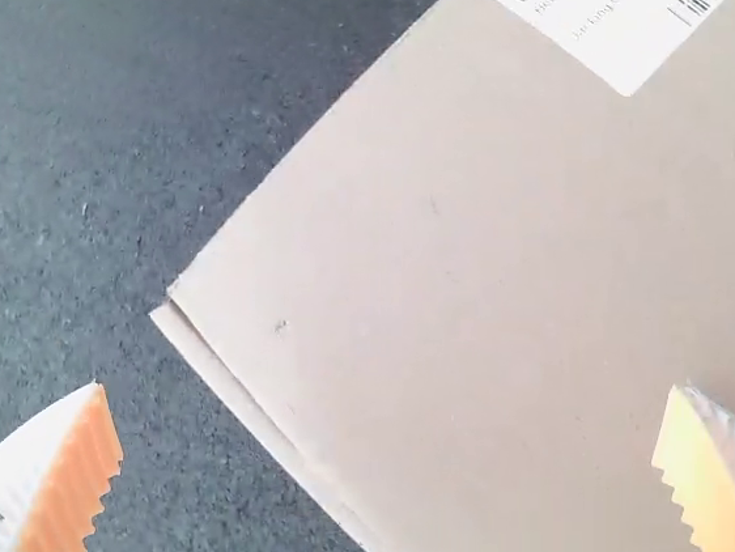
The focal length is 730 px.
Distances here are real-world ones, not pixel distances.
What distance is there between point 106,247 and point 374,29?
0.130 meters

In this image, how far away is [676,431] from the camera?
0.391 feet

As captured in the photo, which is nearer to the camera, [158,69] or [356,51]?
[356,51]

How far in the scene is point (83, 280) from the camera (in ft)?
0.868

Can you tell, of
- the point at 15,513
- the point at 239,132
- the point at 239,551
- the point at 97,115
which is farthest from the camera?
the point at 97,115

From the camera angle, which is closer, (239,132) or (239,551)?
(239,551)

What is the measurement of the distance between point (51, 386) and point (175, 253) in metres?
0.080

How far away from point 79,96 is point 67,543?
22.8 centimetres

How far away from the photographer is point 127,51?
0.901 feet

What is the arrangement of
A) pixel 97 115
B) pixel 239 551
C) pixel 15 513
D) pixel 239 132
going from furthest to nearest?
pixel 97 115
pixel 239 132
pixel 239 551
pixel 15 513

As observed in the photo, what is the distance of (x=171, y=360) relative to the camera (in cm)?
24.9

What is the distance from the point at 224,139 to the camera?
255mm

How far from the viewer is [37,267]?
0.894 ft

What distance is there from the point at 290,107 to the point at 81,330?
4.63 inches

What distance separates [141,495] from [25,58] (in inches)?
8.22

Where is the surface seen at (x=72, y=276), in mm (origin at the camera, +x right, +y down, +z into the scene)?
(-118, 0, 266)

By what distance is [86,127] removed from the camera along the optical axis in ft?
0.901

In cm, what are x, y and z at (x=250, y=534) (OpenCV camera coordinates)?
(-4.1, 8.9, 23.3)

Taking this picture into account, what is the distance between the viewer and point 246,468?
0.774 feet

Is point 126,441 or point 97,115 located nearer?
point 126,441

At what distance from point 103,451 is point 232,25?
0.622 ft

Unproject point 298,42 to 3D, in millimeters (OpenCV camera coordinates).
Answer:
(-26, -86, 252)

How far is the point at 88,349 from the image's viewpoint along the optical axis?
260 mm
